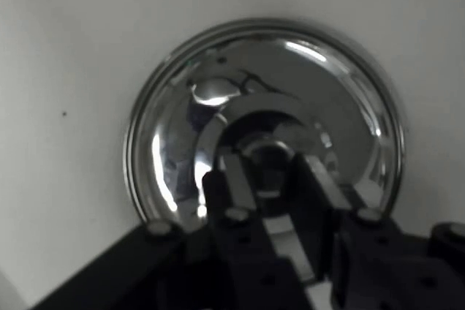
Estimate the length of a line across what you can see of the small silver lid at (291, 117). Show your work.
Actual size ≈ 9.3 cm
Edges: (126, 133), (397, 108)
Size in pixels = √((397 - 126)² + (133 - 108)²) = 272 px
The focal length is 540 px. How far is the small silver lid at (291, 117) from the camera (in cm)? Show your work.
Distance from the camera = focal length · actual size / size in pixels = 540 · 9.3 / 272 = 18.5 cm
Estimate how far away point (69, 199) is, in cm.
19.4
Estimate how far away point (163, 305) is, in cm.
11.8
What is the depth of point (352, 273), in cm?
11.7
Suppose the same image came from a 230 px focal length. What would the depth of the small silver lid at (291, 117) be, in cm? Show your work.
Distance from the camera = focal length · actual size / size in pixels = 230 · 9.3 / 272 = 7.9 cm
